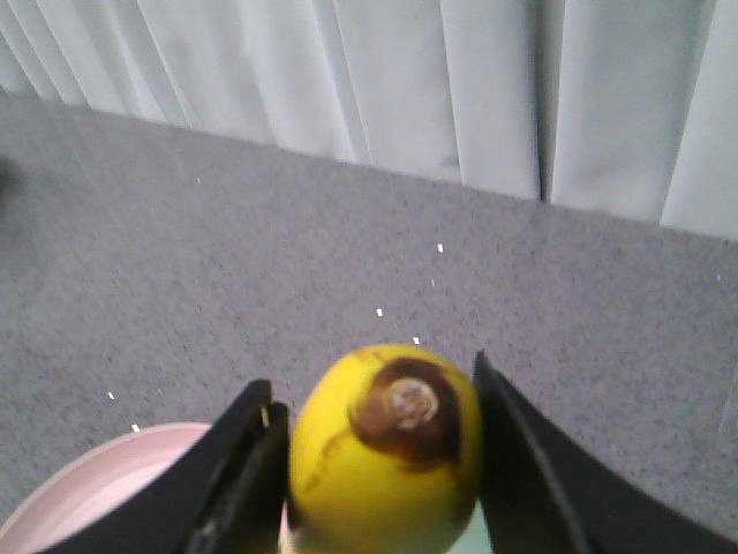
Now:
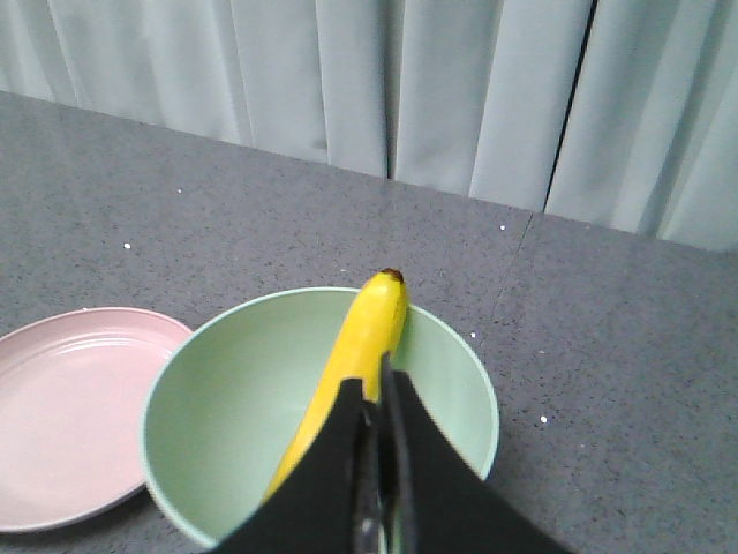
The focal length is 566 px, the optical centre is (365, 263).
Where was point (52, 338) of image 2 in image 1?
[127, 461]
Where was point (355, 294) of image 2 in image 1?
hidden
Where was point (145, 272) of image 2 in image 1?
[241, 353]
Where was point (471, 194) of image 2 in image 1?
[663, 222]
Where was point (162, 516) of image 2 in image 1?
out of view
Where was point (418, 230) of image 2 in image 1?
[587, 284]
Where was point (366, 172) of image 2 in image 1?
[511, 193]
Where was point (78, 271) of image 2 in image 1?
[170, 351]
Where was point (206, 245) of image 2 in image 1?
[312, 311]
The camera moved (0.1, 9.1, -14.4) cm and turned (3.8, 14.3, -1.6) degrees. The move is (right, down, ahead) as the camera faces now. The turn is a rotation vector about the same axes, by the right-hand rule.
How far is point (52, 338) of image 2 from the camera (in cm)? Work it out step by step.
Match in image 1: (127, 461)
Lens distortion: small
With the camera's turn undone = (127, 461) rotated by (-3.8, -14.3, 1.6) degrees = (-81, 530)
Disparity in y = 530 − 338 = 192 px
Pixels from centre = 530 − 263 = 267 px
Depth = (focal length × move down − pixels from centre × move ahead) ÷ disparity = (566 × 9.1 − 267 × (-14.4)) ÷ 192 = (5150.6 − (-3844.8)) ÷ 192 = 8995.4 ÷ 192 = 46.9 cm
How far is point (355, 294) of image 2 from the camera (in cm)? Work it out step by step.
Match in image 1: hidden, so can't triangulate
Estimated depth ≈ 39.9 cm
